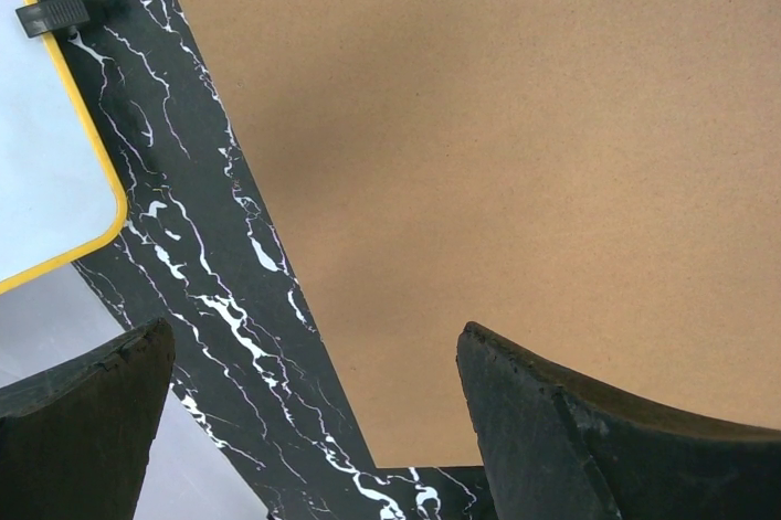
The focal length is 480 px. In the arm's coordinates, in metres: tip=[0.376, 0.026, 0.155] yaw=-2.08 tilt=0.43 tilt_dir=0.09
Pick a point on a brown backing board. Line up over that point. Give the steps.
Brown backing board: at (524, 157)
Spot straight below the gripper: (379, 183)
Offset right in the picture ≈ 0.071 m
Offset up in the picture ≈ 0.020 m
Picture right, in the arm's axes = (cos(yaw), sin(yaw)) = (cos(-2.08), sin(-2.08)) = (-0.487, -0.873)
Picture up, in the arm's axes = (-sin(yaw), cos(yaw)) = (0.873, -0.487)
Move = offset right × picture right + offset up × picture up = 0.071 × (-0.487, -0.873) + 0.020 × (0.873, -0.487) = (-0.017, -0.072) m
New position = tip + move = (0.376, 0.026) + (-0.017, -0.072) = (0.359, -0.046) m
Length of the move = √((-0.017)² + (-0.072)²) = 0.074 m
Already lined up (within 0.02 m)? 0.074 ≥ 0.02, so no
